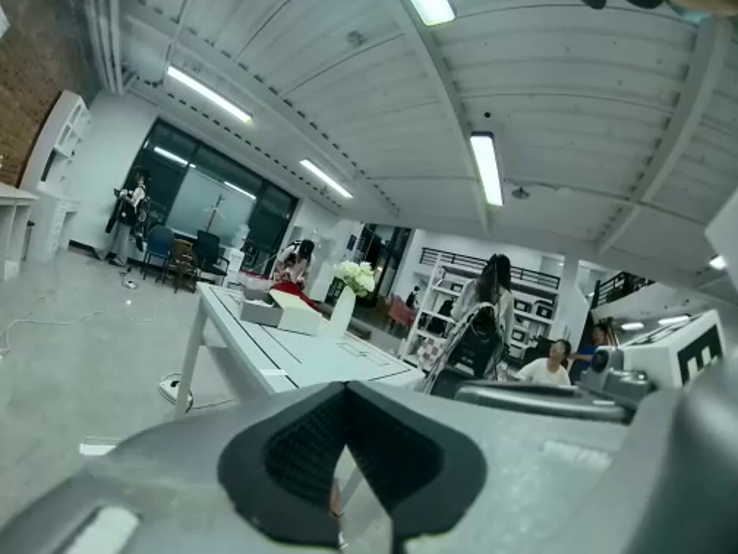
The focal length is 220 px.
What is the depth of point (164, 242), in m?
2.911
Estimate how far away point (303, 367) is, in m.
0.475
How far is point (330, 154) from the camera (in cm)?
308.5
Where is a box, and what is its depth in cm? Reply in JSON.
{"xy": [284, 311], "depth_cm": 66.7}
